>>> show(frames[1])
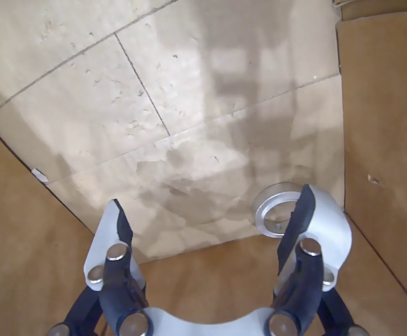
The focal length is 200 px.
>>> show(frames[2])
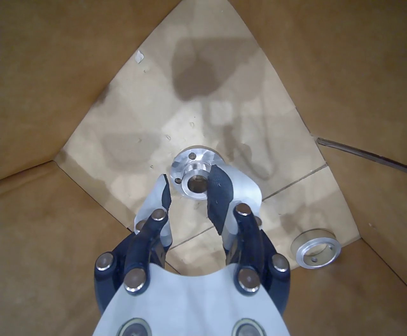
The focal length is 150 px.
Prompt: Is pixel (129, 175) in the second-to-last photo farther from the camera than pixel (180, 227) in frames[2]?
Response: No

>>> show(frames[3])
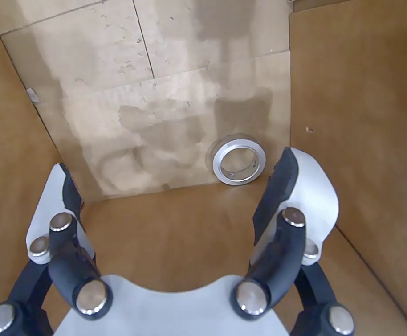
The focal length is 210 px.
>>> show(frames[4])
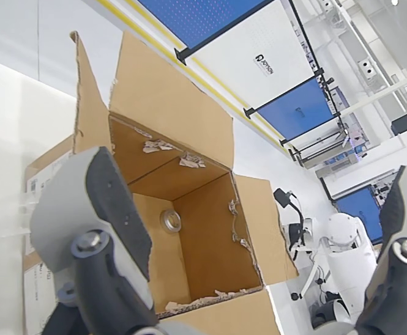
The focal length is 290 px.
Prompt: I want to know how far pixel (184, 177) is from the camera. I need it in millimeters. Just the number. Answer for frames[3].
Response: 225

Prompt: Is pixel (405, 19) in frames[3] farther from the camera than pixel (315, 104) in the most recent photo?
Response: No

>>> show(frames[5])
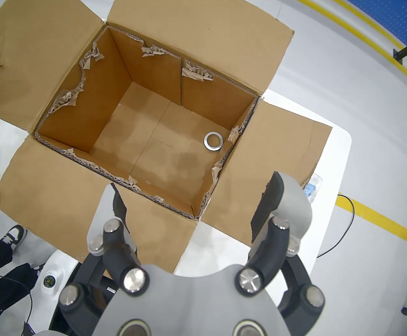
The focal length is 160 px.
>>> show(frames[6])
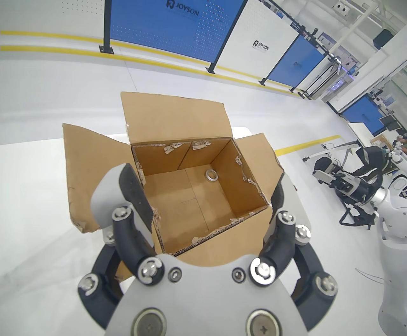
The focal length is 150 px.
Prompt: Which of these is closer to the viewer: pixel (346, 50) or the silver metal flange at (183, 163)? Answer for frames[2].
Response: pixel (346, 50)

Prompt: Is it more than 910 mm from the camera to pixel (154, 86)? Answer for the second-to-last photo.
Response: No

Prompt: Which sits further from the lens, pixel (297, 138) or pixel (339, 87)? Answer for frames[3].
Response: pixel (297, 138)

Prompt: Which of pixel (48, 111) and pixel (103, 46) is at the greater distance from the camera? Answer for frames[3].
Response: pixel (48, 111)

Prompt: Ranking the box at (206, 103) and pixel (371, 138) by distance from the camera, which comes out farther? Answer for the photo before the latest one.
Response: pixel (371, 138)

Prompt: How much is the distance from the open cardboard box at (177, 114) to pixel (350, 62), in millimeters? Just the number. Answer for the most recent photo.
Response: 5936

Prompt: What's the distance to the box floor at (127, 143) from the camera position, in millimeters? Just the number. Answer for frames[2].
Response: 152

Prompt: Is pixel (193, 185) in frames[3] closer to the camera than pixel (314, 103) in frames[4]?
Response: Yes

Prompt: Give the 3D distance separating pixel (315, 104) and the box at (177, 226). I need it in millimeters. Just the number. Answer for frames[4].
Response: 3867

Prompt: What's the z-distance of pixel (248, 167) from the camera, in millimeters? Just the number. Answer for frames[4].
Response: 3158

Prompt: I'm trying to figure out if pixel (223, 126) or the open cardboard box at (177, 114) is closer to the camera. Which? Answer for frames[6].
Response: open cardboard box at (177, 114)

